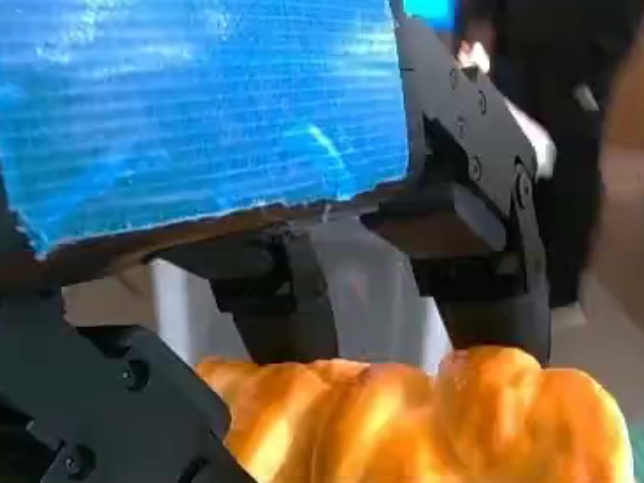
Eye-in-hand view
Depth to the spot at <193, 158>, please. Give it in centimetres. Round it.
Around 7 cm.

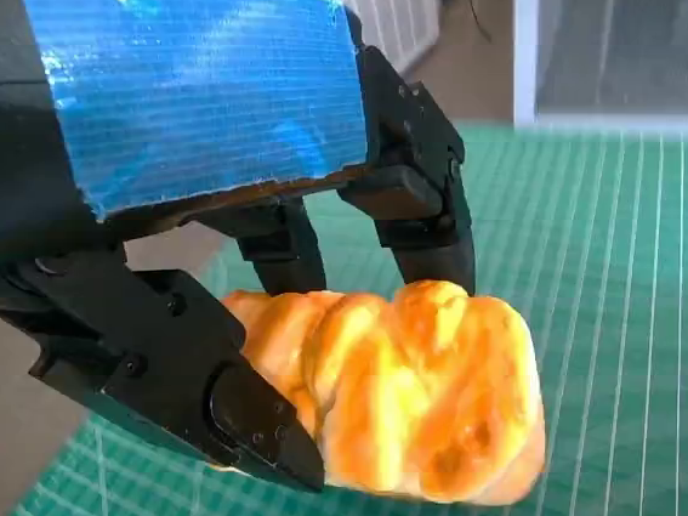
Depth to the spot at <487, 179>, please. Give it in centimetres. Round it.
Around 27 cm.

